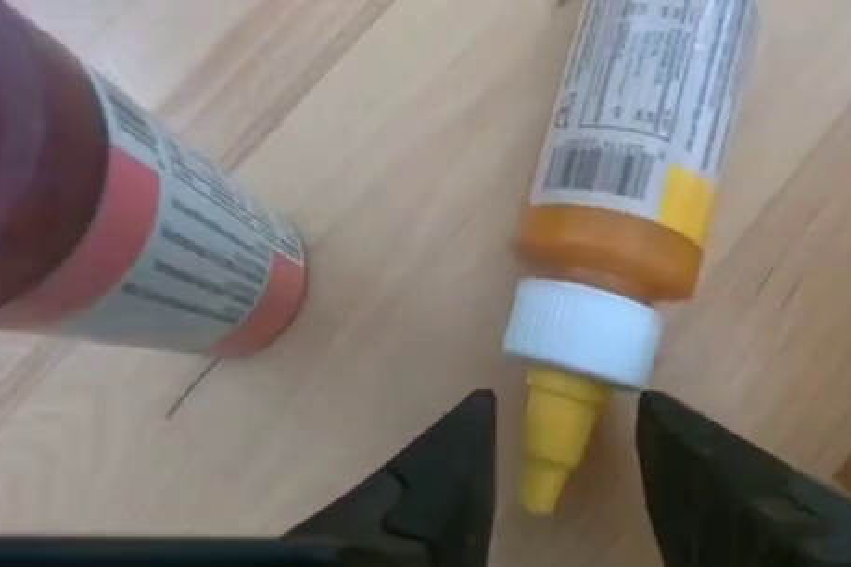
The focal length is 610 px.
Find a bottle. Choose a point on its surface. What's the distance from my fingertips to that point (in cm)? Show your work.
Where the fingertips would meet: pixel (562, 434), depth ≈ 10.9 cm
Bottle: pixel (623, 193), depth ≈ 10.0 cm
Ahead = object depth - fingertip depth = 10.0 - 10.9 = -0.9 cm
Right of the fingertips ≈ 0.9 cm
Down from the fingertips ≈ -4.1 cm
Straight-line distance = √(ahead² + right² + down²) = √((-0.9)² + 0.9² + (-4.1)²) = 4.3 cm
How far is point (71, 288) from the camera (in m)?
0.07
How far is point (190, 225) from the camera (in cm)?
8.4
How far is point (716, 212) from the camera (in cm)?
13.3
